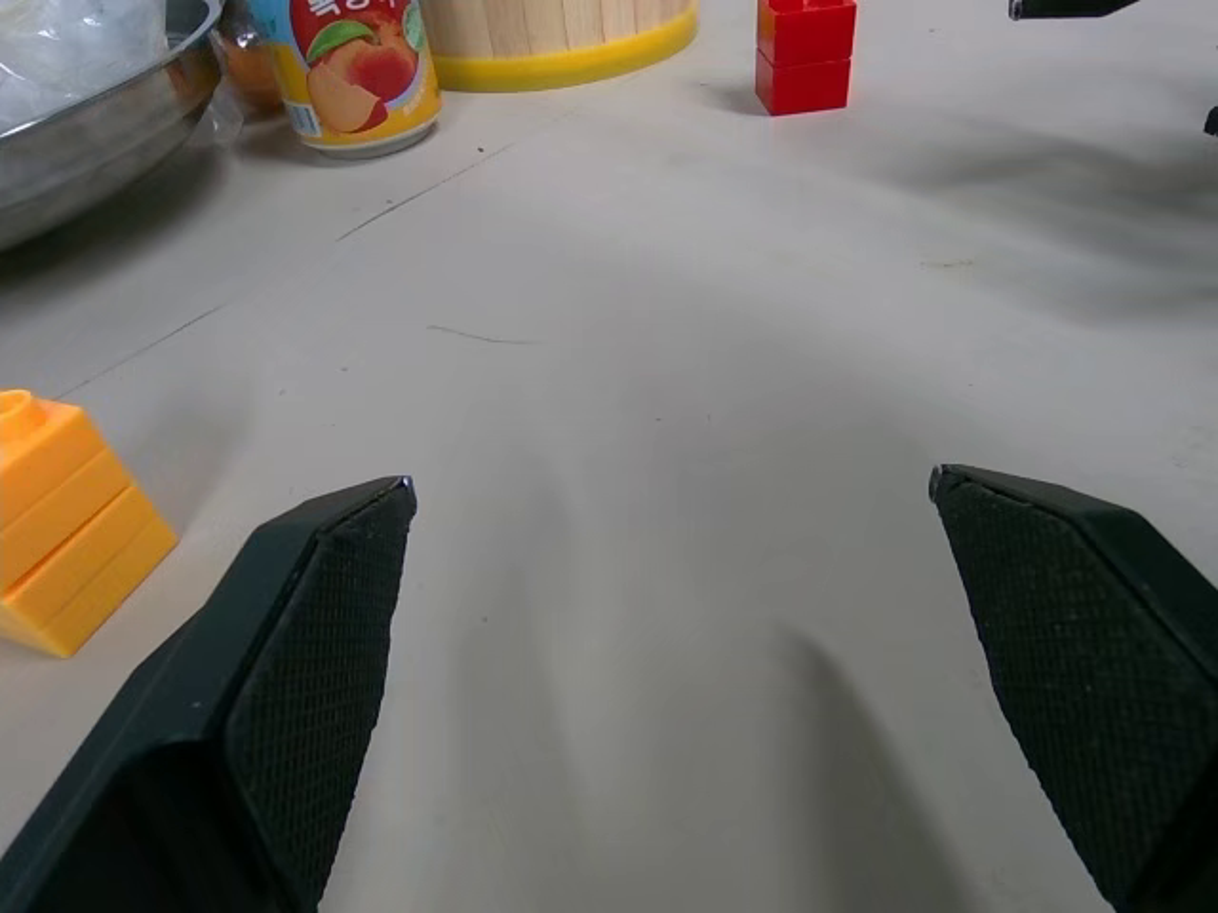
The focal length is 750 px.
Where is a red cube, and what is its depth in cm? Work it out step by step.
Pixel: (796, 29)
Opposite edges: (758, 33), (853, 33)
Size in the image = 853 − 758 = 95 px
Real size ≈ 3.5 cm
Depth = focal length × real size ÷ size in the image = 750 × 3.5 ÷ 95 = 27.6 cm
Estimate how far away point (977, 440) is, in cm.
15.5
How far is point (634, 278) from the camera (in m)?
0.218
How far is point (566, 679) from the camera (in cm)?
12.4
